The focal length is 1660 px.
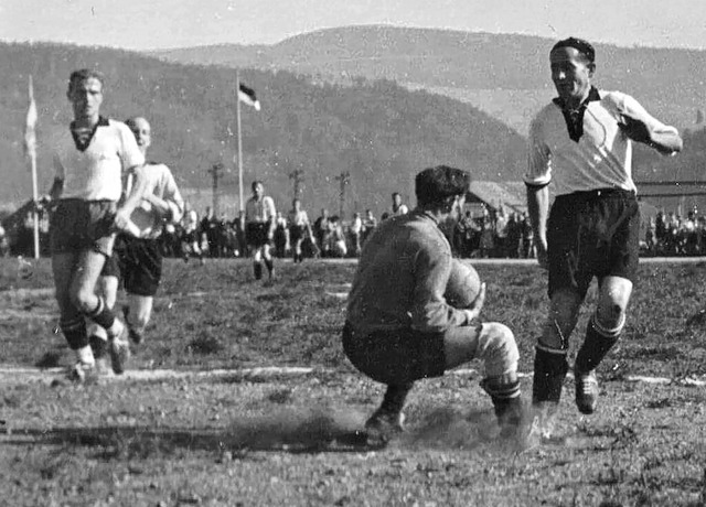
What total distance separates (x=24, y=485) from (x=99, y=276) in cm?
553

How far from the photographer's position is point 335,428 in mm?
7957

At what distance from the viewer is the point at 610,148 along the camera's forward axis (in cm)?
809

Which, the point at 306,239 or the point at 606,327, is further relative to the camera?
the point at 306,239

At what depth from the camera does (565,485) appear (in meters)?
6.18

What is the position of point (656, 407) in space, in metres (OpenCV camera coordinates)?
(1.62, 0.82, 8.87)

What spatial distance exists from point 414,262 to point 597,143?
1.36 metres

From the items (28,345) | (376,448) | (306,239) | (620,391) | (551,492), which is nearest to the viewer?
(551,492)

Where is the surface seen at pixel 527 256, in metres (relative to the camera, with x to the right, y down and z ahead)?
(5.15, 0.08, 48.97)

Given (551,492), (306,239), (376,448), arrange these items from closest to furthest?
(551,492)
(376,448)
(306,239)

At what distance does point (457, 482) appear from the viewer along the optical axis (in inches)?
247

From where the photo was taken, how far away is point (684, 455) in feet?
22.6

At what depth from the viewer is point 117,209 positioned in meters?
10.4

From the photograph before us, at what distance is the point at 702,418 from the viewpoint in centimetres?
838

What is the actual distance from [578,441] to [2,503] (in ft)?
9.22

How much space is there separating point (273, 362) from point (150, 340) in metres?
2.30

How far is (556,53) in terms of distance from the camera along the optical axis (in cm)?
806

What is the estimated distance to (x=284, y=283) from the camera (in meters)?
27.2

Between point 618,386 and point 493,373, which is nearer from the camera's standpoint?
point 493,373

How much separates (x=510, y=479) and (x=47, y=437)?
2.38 metres

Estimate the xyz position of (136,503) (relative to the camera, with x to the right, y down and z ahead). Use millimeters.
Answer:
(-756, 871, 5793)

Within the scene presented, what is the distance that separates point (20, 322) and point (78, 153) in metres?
7.92

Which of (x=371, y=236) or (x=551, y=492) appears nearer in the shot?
(x=551, y=492)
